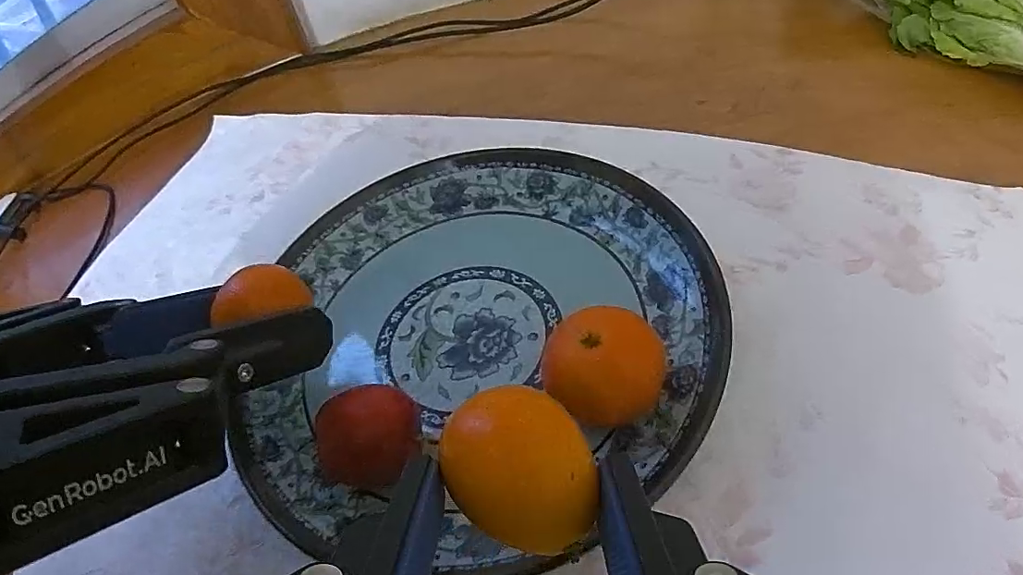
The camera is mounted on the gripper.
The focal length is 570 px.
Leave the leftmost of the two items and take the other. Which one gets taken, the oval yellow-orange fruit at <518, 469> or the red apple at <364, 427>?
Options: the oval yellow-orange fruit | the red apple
the oval yellow-orange fruit
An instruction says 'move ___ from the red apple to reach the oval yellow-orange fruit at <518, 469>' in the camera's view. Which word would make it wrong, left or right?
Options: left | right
left
